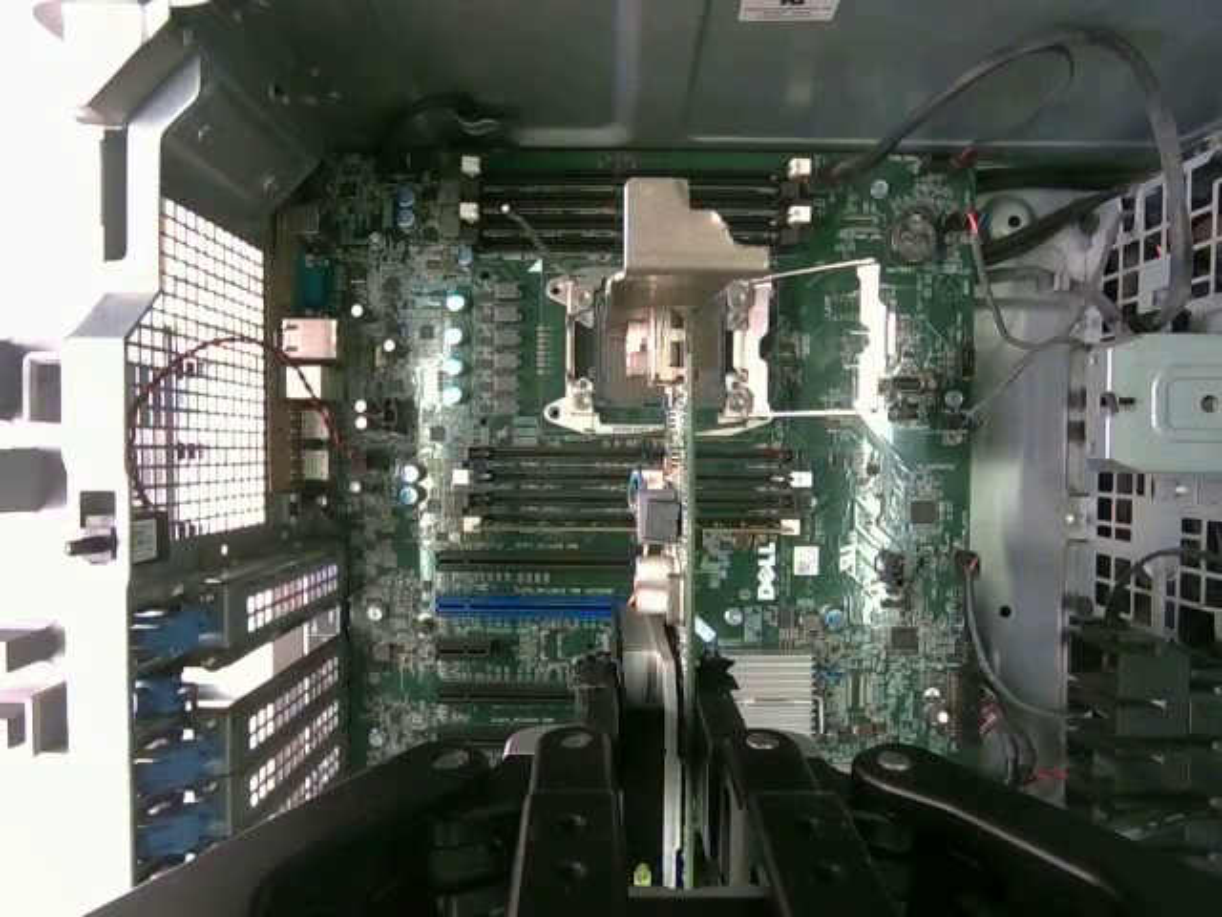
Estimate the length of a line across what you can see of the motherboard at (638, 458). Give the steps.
Real span: about 29.7 cm
Edges: (302, 458), (967, 458)
Apparent span = 967 - 302 = 665 px
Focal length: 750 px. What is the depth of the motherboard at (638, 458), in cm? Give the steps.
Distance = focal length * real span / apparent span = 750 * 29.7 / 665 = 33.5 cm
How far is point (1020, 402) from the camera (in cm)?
35.3
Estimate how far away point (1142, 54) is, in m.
0.252
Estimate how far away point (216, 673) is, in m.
0.242
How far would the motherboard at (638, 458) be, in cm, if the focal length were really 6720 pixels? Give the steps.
Distance = focal length * real span / apparent span = 6720 * 29.7 / 665 = 300.1 cm
